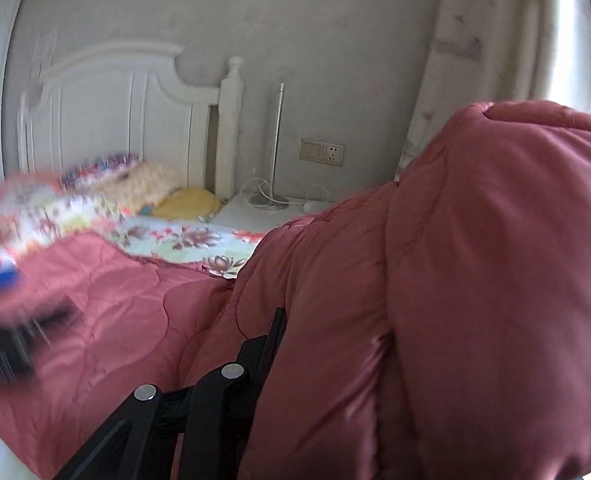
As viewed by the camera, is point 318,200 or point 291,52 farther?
point 318,200

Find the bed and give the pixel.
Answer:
(183, 239)

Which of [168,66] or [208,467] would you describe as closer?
[208,467]

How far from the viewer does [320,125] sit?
1072 mm

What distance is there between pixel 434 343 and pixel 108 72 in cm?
155.6

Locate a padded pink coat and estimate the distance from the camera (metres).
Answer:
[476, 304], 0.048 metres

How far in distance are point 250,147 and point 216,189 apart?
22.3cm

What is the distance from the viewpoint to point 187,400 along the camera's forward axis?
67mm

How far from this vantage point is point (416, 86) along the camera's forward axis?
3.114 ft

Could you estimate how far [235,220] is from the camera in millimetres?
963

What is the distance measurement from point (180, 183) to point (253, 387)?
1.185 m

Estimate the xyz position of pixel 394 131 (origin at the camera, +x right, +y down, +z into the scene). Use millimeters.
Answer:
(392, -440, 1050)

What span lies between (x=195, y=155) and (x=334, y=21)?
793 millimetres

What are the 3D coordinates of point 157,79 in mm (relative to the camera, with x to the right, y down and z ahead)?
(-608, -696, 999)

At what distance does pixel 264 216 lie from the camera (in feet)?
3.325

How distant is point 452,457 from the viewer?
0.114 ft

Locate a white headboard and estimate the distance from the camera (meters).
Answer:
(118, 113), 1.064 meters

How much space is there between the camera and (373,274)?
0.073 m

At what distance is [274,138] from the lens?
3.575 feet

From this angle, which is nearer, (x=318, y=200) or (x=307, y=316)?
(x=307, y=316)
